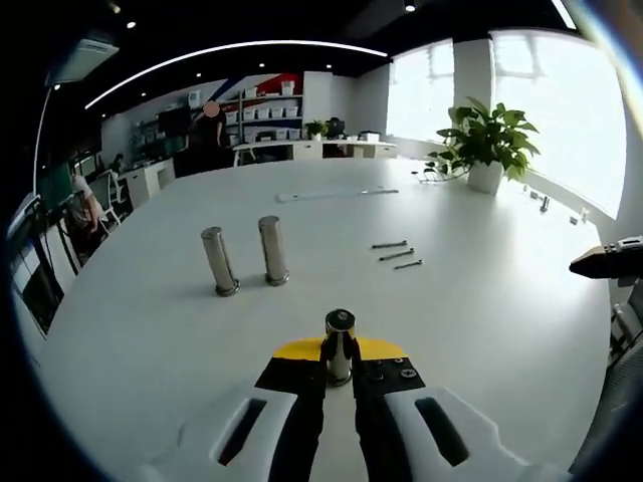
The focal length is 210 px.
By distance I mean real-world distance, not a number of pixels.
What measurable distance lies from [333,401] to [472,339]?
12.5cm

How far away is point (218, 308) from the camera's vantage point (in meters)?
0.17

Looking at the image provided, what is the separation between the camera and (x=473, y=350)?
132 mm

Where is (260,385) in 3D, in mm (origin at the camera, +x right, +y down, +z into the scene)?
(-27, 51, 62)

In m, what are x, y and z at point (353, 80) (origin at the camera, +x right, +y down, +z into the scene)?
(0.480, -4.320, 4.358)

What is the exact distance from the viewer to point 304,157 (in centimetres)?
263.4

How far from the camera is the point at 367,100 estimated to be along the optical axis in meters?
4.10

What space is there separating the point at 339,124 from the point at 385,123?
42.07 inches

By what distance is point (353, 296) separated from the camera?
0.19 m

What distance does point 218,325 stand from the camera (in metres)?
0.15

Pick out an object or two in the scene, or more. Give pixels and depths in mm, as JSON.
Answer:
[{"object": "upright grey metal pin", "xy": [341, 329], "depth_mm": 93}]

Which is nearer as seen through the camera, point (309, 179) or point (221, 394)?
point (221, 394)

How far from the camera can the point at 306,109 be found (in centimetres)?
436.2

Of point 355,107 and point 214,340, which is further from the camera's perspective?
point 355,107

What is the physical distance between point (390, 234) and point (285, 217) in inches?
6.75

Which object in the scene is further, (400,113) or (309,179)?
(400,113)

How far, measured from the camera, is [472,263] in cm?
24.2

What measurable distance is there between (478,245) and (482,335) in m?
0.19
